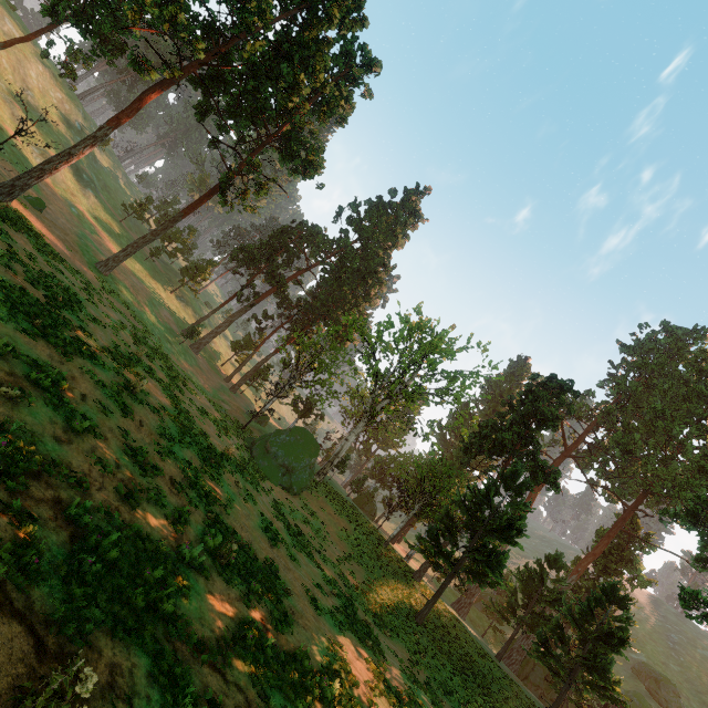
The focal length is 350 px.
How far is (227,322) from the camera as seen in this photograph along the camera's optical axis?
48.6 metres

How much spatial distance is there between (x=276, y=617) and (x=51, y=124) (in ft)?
228

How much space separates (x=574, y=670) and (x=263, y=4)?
5303cm

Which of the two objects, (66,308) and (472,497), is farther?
(472,497)

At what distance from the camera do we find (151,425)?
15.4m

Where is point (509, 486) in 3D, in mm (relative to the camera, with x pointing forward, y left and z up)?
(28969, -12719, -10818)

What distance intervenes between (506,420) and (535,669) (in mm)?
26850

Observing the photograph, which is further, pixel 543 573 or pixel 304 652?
pixel 543 573

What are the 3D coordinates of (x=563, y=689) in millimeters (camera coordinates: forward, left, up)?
(25125, -14879, -23829)

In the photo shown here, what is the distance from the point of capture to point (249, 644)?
9203 millimetres

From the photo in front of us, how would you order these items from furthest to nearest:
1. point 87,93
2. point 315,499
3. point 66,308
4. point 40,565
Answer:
point 87,93
point 315,499
point 66,308
point 40,565

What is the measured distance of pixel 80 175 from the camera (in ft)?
164

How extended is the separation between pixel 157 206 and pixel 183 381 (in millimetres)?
54984

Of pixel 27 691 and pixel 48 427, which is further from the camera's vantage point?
pixel 48 427

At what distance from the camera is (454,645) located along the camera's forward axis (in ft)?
88.2

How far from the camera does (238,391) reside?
52.4m

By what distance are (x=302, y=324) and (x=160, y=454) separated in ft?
131

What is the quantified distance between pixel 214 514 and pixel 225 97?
36541mm

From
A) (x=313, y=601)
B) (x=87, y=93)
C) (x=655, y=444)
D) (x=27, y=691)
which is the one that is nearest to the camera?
(x=27, y=691)

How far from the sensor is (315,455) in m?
33.5

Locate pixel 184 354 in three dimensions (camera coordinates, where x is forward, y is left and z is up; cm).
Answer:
(4172, 2001, -7)

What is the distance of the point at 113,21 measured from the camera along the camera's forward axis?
22844mm

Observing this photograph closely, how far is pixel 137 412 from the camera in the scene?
49.9 feet
